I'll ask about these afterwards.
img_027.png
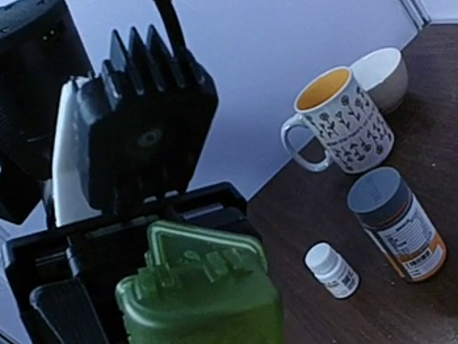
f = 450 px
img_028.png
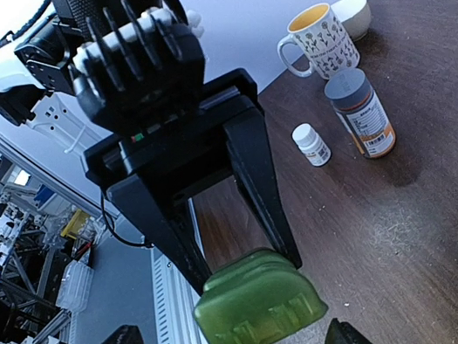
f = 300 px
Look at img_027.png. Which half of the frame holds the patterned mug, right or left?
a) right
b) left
a) right
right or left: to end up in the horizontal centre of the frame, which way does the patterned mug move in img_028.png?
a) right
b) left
b) left
